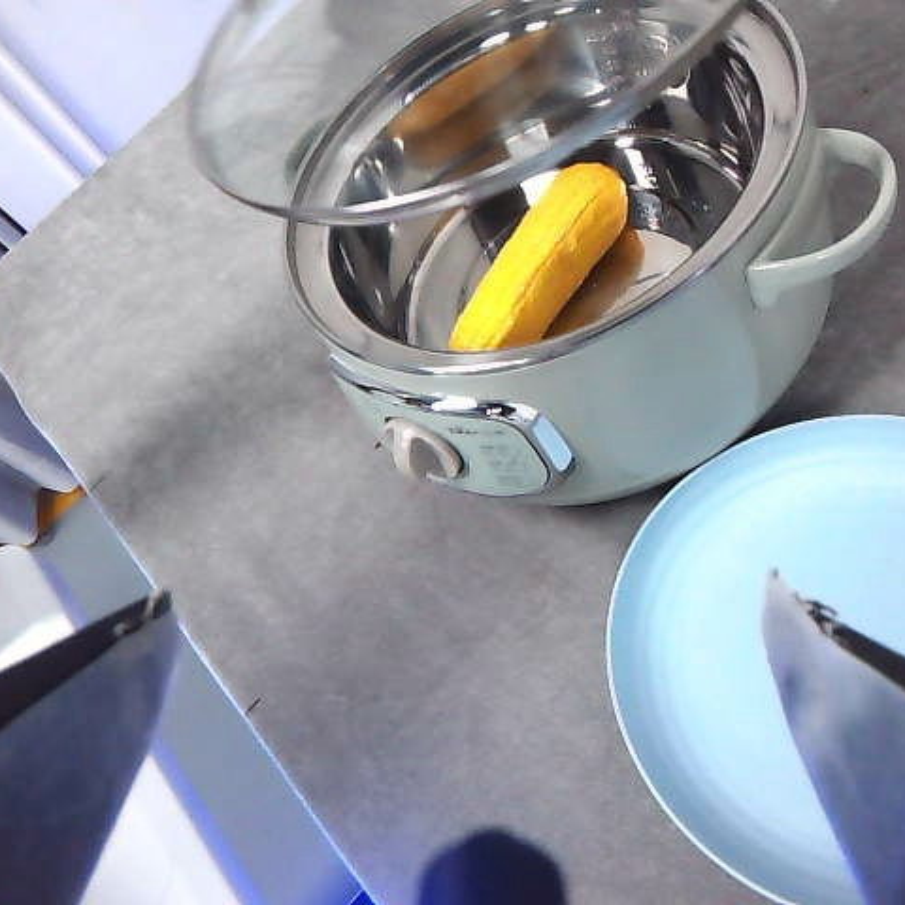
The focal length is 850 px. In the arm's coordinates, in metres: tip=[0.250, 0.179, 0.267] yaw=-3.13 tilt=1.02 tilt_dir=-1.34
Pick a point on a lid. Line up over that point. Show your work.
Lid: at (427, 93)
Where the gripper would land: (684, 876)
Offset right in the picture ≈ -0.069 m
Offset up in the picture ≈ 0.349 m
Picture right, in the arm's axes = (cos(yaw), sin(yaw)) = (cos(-3.13), sin(-3.13)) = (-1.000, -0.012)
Picture up, in the arm's axes = (-sin(yaw), cos(yaw)) = (0.012, -1.000)
Move = offset right × picture right + offset up × picture up = -0.069 × (-1.000, -0.012) + 0.349 × (0.012, -1.000) = (0.073, -0.348) m
New position = tip + move = (0.250, 0.179) + (0.073, -0.348) = (0.323, -0.169) m
Distance to move = √(0.073² + (-0.348)²) = 0.356 m
Already lined up (within 0.02 m)? 0.356 ≥ 0.02, so no
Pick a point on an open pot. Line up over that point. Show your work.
Open pot: at (615, 361)
Where the gripper would land: (684, 876)
Offset right in the picture ≈ 0.011 m, ignoring height (the point only appears left of the landing spot because of the viewpoint)
Offset up in the picture ≈ 0.156 m
Picture right, in the arm's axes = (cos(yaw), sin(yaw)) = (cos(-3.13), sin(-3.13)) = (-1.000, -0.012)
Picture up, in the arm's axes = (-sin(yaw), cos(yaw)) = (0.012, -1.000)
Move = offset right × picture right + offset up × picture up = 0.011 × (-1.000, -0.012) + 0.156 × (0.012, -1.000) = (-0.009, -0.156) m
New position = tip + move = (0.250, 0.179) + (-0.009, -0.156) = (0.241, 0.023) m
Distance to move = √((-0.009)² + (-0.156)²) = 0.156 m
Already lined up (within 0.02 m)? 0.156 ≥ 0.02, so no
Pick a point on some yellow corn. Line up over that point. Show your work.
Yellow corn: at (542, 253)
Where the gripper would land: (684, 876)
Offset right in the picture ≈ -0.022 m
Offset up in the picture ≈ 0.256 m
Picture right, in the arm's axes = (cos(yaw), sin(yaw)) = (cos(-3.13), sin(-3.13)) = (-1.000, -0.012)
Picture up, in the arm's axes = (-sin(yaw), cos(yaw)) = (0.012, -1.000)
Move = offset right × picture right + offset up × picture up = -0.022 × (-1.000, -0.012) + 0.256 × (0.012, -1.000) = (0.025, -0.256) m
New position = tip + move = (0.250, 0.179) + (0.025, -0.256) = (0.275, -0.077) m
Distance to move = √(0.025² + (-0.256)²) = 0.257 m
Already lined up (within 0.02 m)? 0.257 ≥ 0.02, so no
